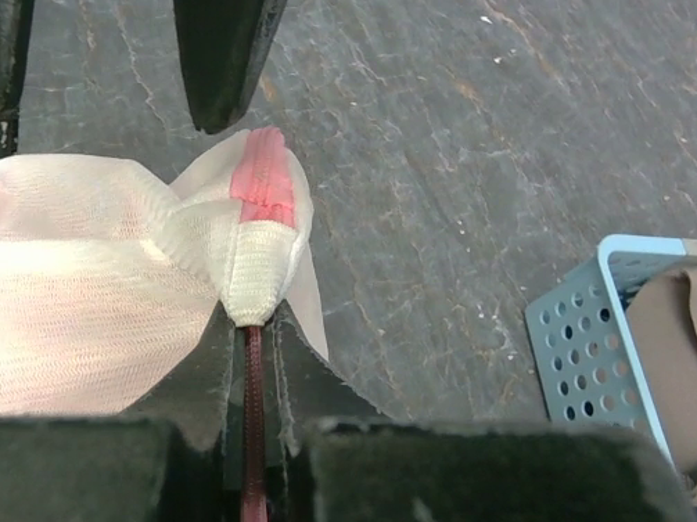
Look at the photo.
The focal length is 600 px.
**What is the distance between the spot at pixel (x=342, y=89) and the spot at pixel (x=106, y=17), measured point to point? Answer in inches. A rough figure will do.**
7 in

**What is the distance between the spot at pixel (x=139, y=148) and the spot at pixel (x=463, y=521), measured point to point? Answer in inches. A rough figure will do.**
14 in

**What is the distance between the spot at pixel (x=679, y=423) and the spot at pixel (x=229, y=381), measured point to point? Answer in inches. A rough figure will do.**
14 in

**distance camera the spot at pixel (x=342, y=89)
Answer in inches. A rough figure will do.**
18 in

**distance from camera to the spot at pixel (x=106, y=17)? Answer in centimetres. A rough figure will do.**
39 cm

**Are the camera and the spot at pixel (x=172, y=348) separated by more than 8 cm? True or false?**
true

